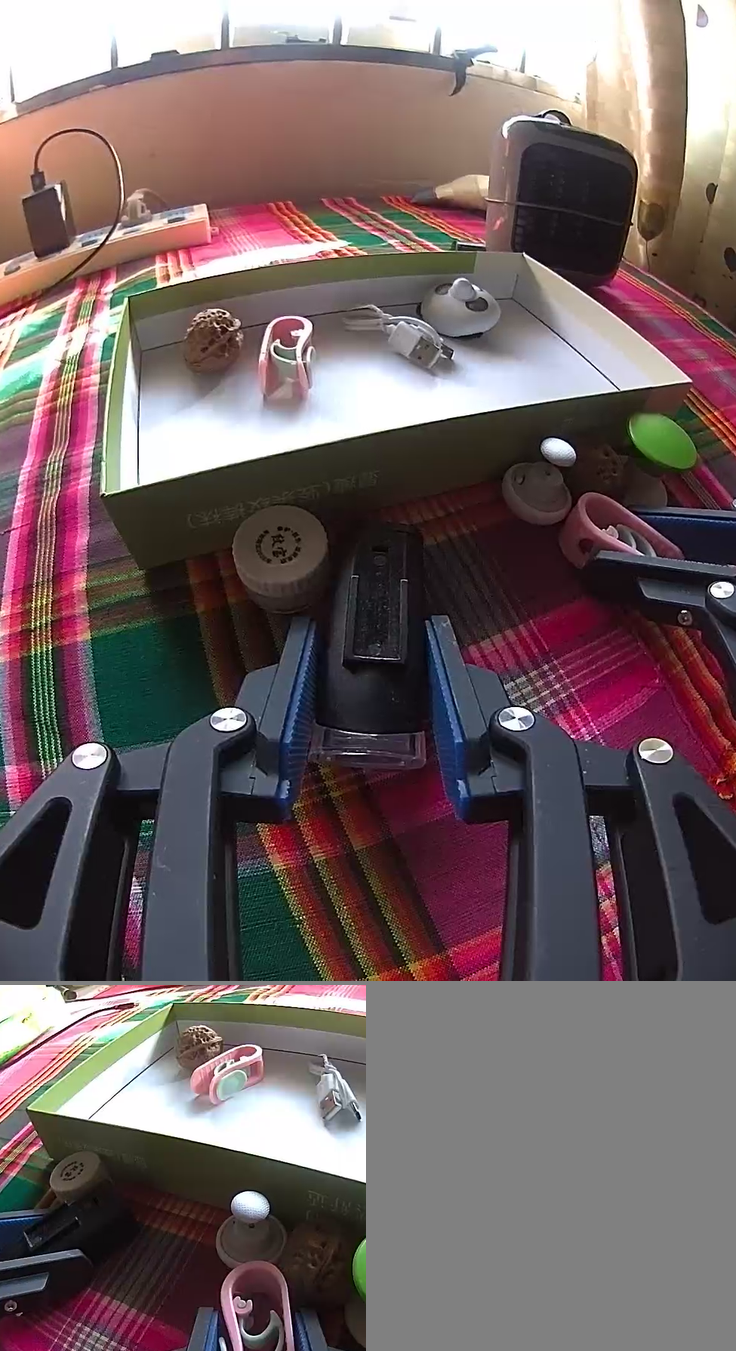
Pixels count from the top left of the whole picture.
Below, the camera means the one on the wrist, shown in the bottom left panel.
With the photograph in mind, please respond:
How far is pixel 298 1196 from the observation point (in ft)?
0.422

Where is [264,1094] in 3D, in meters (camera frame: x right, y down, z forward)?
(0.046, -0.043, 0.219)

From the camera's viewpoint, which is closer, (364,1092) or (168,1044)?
(364,1092)

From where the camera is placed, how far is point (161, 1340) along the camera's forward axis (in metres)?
0.127

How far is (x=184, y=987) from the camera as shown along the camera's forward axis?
1.467ft

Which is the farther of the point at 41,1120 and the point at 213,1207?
the point at 41,1120

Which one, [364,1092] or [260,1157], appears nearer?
[260,1157]

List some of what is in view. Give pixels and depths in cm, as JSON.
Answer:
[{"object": "pink ear-hook clip", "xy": [258, 1304], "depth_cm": 11.6}]

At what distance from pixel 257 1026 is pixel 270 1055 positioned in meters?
0.023

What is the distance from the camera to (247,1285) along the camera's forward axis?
0.118 m

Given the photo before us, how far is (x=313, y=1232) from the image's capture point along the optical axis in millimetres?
119

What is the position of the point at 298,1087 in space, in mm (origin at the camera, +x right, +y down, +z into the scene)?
(66, -49, 219)

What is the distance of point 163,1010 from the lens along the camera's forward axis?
272 millimetres

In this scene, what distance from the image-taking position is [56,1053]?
359mm

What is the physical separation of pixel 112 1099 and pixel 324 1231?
174 millimetres

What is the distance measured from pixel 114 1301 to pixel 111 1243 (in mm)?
25

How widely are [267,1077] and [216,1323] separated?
0.170m

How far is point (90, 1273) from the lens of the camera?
146mm
